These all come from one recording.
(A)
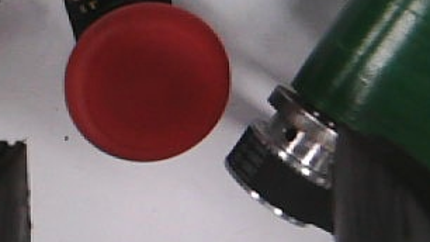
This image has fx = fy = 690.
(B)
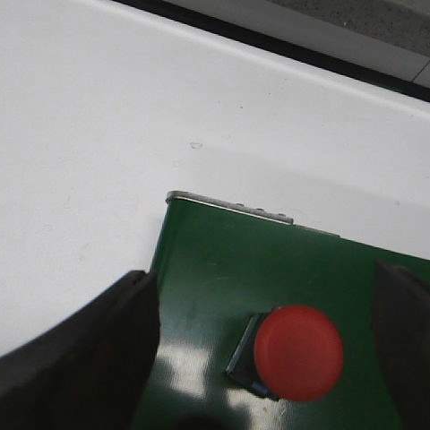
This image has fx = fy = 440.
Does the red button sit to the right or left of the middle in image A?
left
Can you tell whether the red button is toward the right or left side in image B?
right
